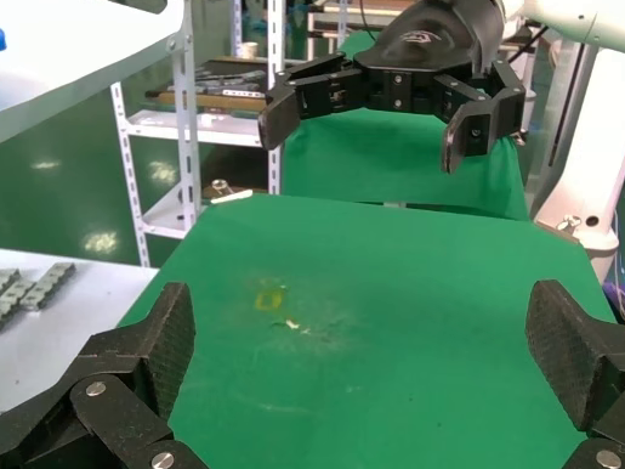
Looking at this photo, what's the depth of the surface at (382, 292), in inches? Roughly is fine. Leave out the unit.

26

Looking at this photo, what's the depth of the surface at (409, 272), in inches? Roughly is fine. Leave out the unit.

28

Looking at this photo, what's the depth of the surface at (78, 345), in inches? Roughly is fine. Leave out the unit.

28

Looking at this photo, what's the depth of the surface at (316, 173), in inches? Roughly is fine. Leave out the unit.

52

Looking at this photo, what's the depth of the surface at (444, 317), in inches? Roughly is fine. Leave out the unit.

25

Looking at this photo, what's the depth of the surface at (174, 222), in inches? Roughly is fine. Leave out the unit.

62

